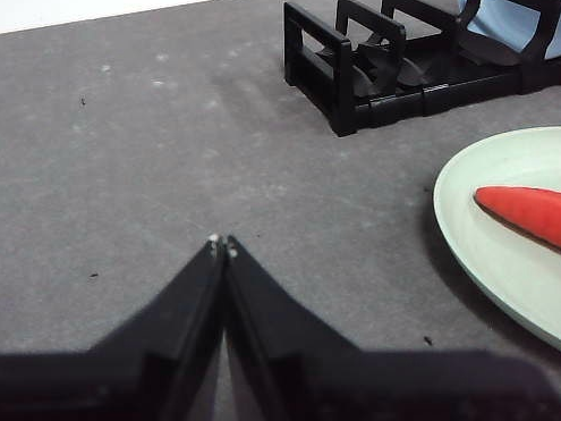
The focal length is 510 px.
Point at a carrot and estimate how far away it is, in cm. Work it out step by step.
Position in the image: (543, 211)
Opposite edges: (523, 229), (538, 189)
Apparent size = √((538 - 523)² + (229 - 189)²) = 43 px
Actual size ≈ 2.5 cm
Distance from the camera = focal length · actual size / apparent size = 510 · 2.5 / 43 = 29.7 cm
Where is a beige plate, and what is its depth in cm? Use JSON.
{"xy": [527, 276], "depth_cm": 27.5}
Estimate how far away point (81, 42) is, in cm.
66.6
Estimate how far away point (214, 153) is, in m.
0.409
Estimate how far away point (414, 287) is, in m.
0.278
